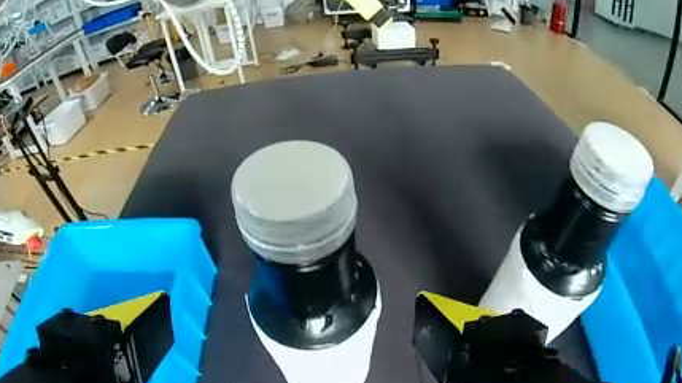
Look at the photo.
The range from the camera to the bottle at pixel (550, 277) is 0.13m.
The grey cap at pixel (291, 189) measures 0.04m across.
